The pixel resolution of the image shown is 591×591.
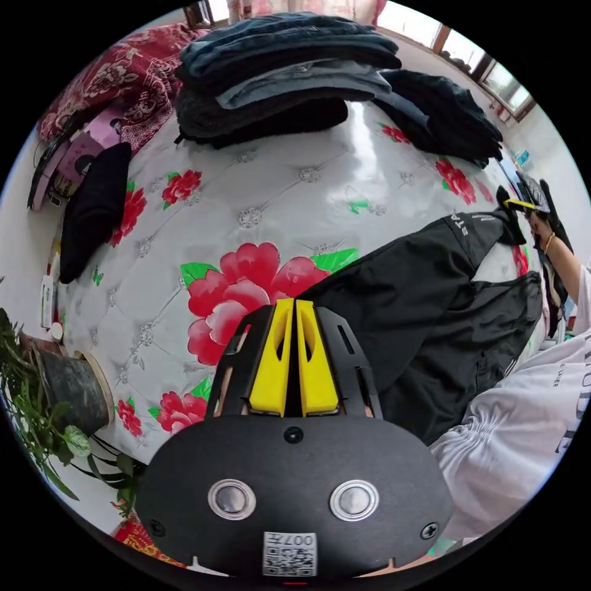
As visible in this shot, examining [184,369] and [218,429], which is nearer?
[218,429]

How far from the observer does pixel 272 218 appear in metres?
0.240

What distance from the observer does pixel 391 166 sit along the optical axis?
258 millimetres

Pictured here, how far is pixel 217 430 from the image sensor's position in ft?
0.147

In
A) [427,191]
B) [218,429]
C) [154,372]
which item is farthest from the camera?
[427,191]

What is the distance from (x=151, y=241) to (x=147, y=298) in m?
0.102

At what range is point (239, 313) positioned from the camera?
228 mm

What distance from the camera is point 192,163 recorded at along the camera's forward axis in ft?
0.815

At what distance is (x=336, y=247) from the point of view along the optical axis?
0.239 metres

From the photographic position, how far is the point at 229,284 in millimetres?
231

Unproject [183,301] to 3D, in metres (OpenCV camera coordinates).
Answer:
(-0.172, 0.001, 0.228)

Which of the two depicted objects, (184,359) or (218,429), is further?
(184,359)

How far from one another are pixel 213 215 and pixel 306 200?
0.150 meters

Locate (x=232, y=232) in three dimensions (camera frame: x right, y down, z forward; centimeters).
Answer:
(-9.7, -10.2, 23.7)

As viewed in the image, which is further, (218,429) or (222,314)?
(222,314)

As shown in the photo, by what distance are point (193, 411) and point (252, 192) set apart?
368mm

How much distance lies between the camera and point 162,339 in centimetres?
22.3

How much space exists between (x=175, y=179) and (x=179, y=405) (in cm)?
42.2

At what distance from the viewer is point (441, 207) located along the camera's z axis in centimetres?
25.4

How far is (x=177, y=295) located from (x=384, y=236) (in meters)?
0.335

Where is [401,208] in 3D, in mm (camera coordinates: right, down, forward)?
(187, -164, 249)

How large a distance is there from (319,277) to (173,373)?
27.2 centimetres

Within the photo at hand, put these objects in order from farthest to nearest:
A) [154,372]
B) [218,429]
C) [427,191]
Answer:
[427,191] → [154,372] → [218,429]
